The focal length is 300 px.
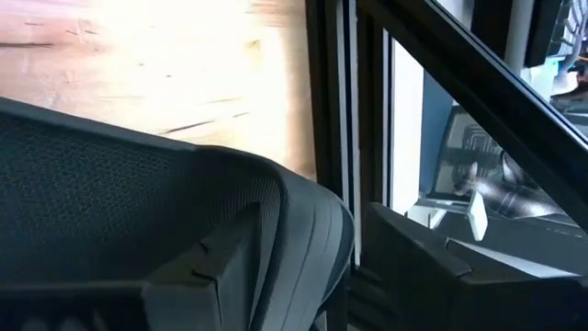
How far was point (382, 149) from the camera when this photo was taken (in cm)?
21.1

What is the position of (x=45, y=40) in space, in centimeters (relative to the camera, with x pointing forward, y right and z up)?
(9.1, -7.6, 3.8)

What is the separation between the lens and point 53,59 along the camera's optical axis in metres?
0.093

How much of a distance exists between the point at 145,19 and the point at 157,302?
0.364 feet

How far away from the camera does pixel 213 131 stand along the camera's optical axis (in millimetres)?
141

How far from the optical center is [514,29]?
0.372 metres

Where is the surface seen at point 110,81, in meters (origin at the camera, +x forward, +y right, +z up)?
(0.106, -0.065, 0.029)

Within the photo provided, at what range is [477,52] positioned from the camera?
4.71 inches

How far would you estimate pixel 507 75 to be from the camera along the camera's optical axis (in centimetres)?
11.6

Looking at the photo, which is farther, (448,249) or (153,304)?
(448,249)

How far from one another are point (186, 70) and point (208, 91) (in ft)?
0.044

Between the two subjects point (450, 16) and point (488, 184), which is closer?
point (450, 16)

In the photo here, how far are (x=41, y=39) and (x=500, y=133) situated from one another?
167mm

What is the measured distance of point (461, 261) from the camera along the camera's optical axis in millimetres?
65

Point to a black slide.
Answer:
[138,211]

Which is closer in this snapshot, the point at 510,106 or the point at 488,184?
the point at 510,106

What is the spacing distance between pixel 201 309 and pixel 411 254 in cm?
5.3

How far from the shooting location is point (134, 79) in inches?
4.42
